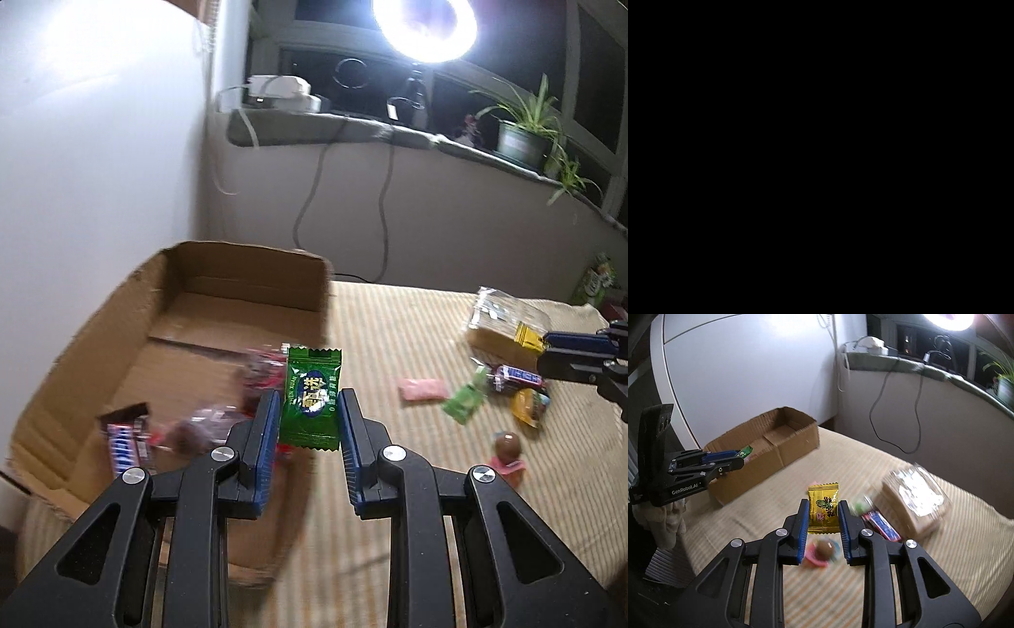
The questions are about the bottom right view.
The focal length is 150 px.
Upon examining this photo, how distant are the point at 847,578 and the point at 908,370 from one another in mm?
580

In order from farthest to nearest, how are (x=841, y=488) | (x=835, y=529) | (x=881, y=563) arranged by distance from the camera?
(x=841, y=488)
(x=835, y=529)
(x=881, y=563)

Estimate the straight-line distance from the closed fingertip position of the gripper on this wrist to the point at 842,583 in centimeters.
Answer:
11.0

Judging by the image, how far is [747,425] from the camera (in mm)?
345

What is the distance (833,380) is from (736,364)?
42.7 centimetres

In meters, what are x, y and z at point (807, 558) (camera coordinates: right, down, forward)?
(-0.018, 0.120, 0.166)

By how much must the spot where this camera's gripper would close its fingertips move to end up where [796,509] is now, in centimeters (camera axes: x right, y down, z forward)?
(-4.0, 3.2, 9.6)

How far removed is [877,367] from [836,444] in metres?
0.38

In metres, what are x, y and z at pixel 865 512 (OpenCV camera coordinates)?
(0.064, 0.067, 0.201)

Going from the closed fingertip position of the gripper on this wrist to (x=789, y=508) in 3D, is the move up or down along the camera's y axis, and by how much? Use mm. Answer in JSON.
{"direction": "down", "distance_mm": 30}

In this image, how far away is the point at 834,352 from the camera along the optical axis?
502 mm

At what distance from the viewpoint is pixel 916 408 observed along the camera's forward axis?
426 mm

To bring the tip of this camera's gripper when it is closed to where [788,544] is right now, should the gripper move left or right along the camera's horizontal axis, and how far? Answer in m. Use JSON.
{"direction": "left", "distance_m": 0.019}

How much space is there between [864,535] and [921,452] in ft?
1.97

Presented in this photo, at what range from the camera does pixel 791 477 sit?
27.5cm

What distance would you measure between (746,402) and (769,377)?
4.23 inches

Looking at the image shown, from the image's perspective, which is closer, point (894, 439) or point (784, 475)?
point (784, 475)

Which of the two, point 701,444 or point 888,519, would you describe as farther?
point 701,444

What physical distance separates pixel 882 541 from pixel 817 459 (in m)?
0.24

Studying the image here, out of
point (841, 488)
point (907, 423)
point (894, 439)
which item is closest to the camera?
point (841, 488)

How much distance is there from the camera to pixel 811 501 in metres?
0.13

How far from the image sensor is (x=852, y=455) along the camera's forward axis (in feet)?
0.99

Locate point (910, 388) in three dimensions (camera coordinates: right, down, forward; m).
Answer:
(0.309, -0.273, 0.401)

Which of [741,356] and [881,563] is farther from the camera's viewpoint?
[741,356]

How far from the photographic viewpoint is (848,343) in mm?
493

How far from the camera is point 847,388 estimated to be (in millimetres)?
577

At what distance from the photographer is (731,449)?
0.34m
